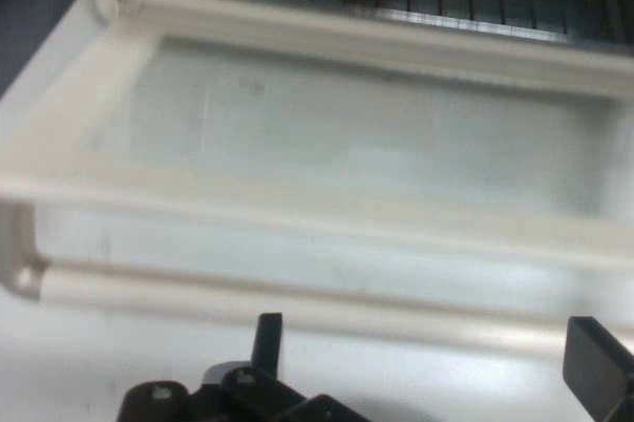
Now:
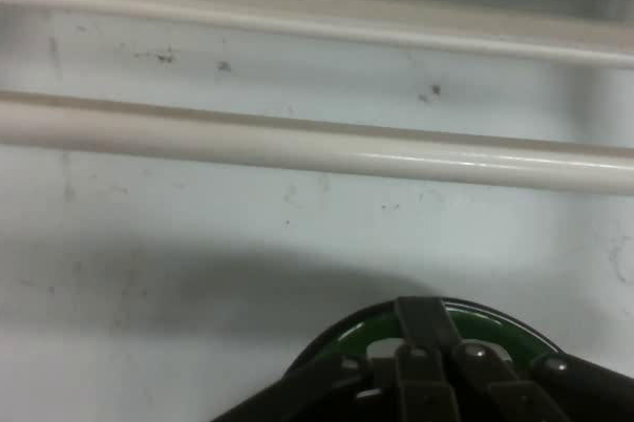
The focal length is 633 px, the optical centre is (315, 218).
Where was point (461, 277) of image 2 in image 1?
[468, 409]
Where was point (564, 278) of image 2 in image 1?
[565, 413]
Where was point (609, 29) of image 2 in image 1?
[597, 230]
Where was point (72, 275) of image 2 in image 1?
[110, 394]
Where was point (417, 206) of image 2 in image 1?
hidden
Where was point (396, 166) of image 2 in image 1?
[407, 337]
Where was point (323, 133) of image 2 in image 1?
[344, 305]
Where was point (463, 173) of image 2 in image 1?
[467, 346]
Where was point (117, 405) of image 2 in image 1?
out of view
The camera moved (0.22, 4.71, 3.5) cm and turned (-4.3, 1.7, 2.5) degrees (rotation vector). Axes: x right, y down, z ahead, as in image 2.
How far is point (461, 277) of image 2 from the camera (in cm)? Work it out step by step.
Match in image 1: (468, 409)
Lens distortion: small
With the camera's turn undone = (468, 409) rotated by (4.3, -1.7, -2.5) degrees = (452, 351)
Shift in y = 351 - 277 = 74 px
Pixels from centre = 351 - 218 = 133 px
Depth = (focal length * move down - pixels from centre * move ahead) / shift = (633 * 4.71 - 133 * 3.5) / 74 = (2981.43 - 465.5) / 74 = 2515.93 / 74 = 34.0 cm
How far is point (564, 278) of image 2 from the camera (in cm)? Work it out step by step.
Match in image 1: (565, 413)
Lens distortion: small
With the camera's turn undone = (565, 413) rotated by (4.3, -1.7, -2.5) degrees = (546, 350)
Shift in y = 350 - 278 = 72 px
Pixels from centre = 350 - 218 = 132 px
Depth = (focal length * move down - pixels from centre * move ahead) / shift = (633 * 4.71 - 132 * 3.5) / 72 = (2981.43 - 462) / 72 = 2519.43 / 72 = 35.0 cm
